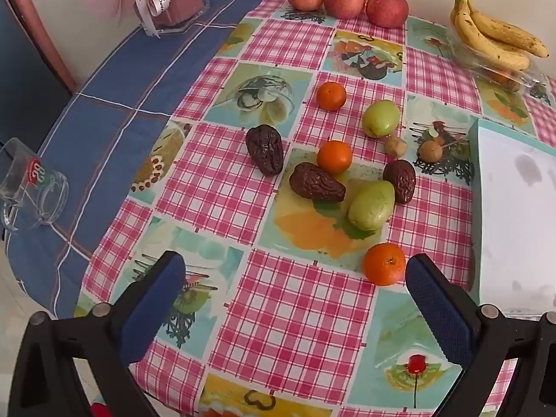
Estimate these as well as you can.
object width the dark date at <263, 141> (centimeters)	3.5
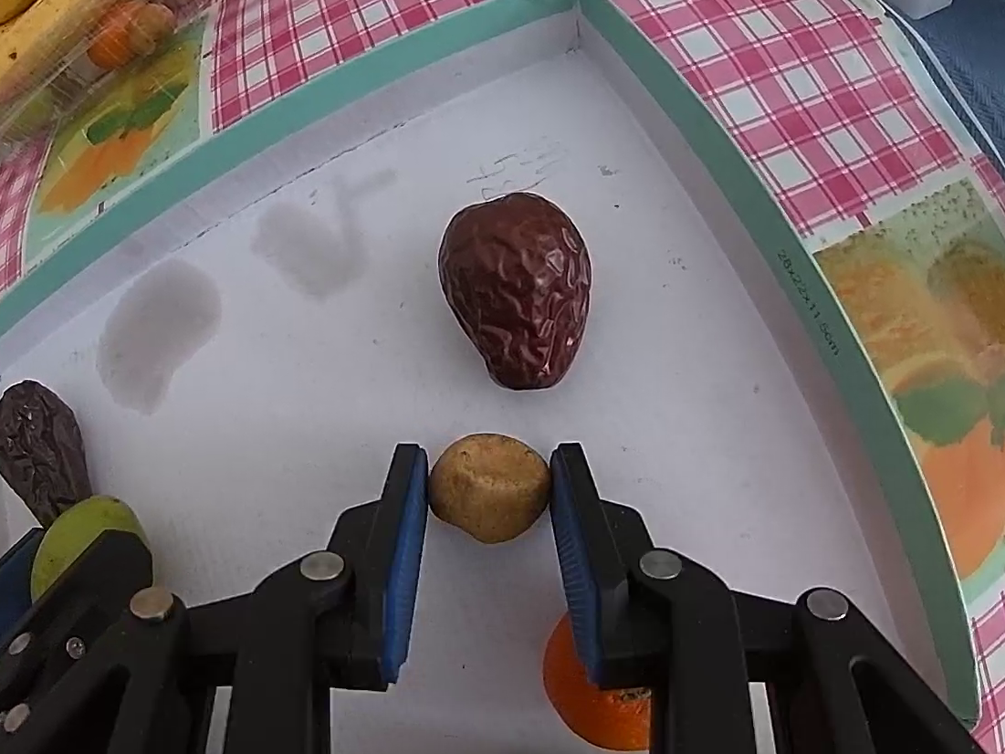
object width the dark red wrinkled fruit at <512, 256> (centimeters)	3.1
